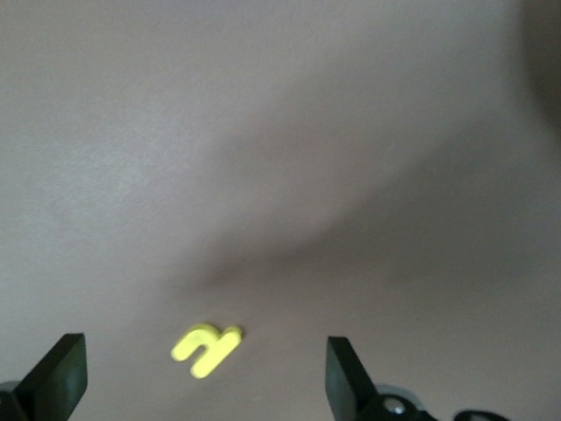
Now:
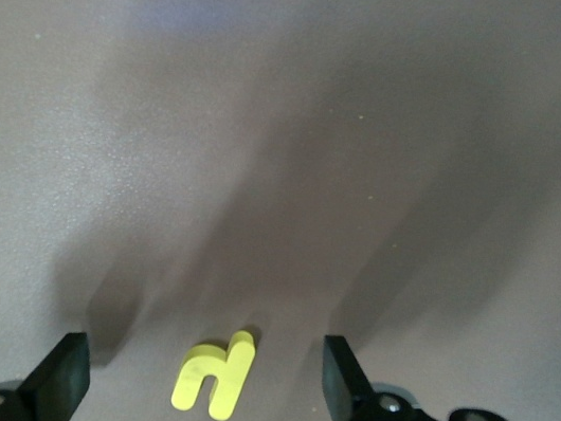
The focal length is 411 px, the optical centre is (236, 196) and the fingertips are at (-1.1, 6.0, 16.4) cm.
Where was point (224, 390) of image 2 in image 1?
[210, 357]
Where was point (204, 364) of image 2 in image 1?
[202, 336]
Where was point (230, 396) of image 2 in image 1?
[214, 361]
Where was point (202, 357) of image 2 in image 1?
[201, 330]
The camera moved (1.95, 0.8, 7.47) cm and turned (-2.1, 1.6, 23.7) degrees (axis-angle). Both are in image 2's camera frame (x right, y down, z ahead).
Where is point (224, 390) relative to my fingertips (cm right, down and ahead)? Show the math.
Match in image 1: (210, 357)
Lens distortion: small
Corrected for the turn = (210, 357) rotated by (2.1, -1.6, -23.7) degrees = (262, 339)
Parallax in y = 339 − 390 = -51 px
Pixels from centre = 339 − 196 = 143 px
Depth = (focal length × move down − pixels from centre × move ahead) ÷ parallax = (411 × 0.8 − 143 × 7.47) ÷ (-51) = (328.8 − 1068.21) ÷ (-51) = -739.41 ÷ (-51) = 14.5 cm
Right of the camera = (x − centre x) × depth ÷ focal length = (224 − 236) × 14.5 ÷ 411 = -0.4 cm
Down from the camera = (y − centre y) × depth ÷ focal length = (390 − 196) × 14.5 ÷ 411 = 6.8 cm
From the fingertips = (right, down, depth) − fingertips = (-0.4, 6.8, 14.5) − (-1.1, 6.0, 16.4) = (0.7, 0.8, -1.9) cm
If I closed now, would that point be between the fingertips? yes
